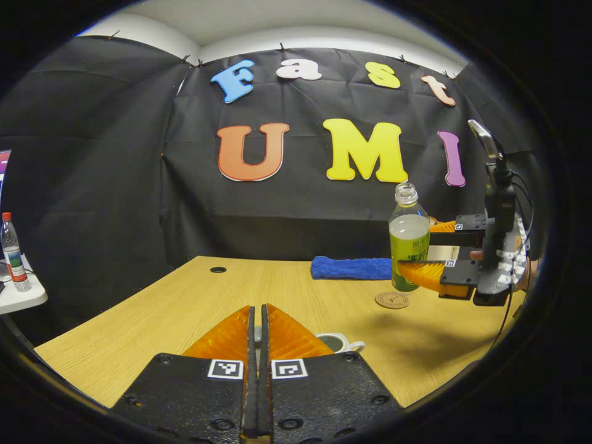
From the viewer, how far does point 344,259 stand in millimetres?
677

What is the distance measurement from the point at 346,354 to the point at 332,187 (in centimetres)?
69.3

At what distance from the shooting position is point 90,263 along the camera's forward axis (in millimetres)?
391

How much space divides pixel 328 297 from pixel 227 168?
25.44 inches

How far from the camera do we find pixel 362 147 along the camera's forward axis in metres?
0.700

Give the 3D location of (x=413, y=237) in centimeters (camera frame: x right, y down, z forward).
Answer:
(15.7, 2.1, 22.7)

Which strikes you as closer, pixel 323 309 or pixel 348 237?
pixel 323 309

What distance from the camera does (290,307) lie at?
0.386m

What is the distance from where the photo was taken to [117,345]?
13.9 centimetres

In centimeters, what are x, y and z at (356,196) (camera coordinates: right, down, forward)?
(23.1, -10.8, 71.3)

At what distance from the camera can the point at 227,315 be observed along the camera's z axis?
1.057 feet

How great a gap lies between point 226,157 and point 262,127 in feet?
0.701

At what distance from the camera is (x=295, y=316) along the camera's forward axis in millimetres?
348

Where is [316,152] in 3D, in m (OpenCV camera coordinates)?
(0.087, -0.306, 0.723)

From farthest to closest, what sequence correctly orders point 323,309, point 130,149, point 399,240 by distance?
point 130,149, point 323,309, point 399,240

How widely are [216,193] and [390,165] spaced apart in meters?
0.705

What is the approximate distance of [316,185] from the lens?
2.376 ft

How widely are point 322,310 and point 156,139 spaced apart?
960 millimetres

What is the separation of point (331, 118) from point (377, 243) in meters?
0.593

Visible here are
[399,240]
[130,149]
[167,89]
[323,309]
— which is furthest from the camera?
[167,89]

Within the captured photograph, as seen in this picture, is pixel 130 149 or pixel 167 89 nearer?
pixel 130 149

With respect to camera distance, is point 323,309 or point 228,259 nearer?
point 323,309

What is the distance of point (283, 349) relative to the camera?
8.2 centimetres
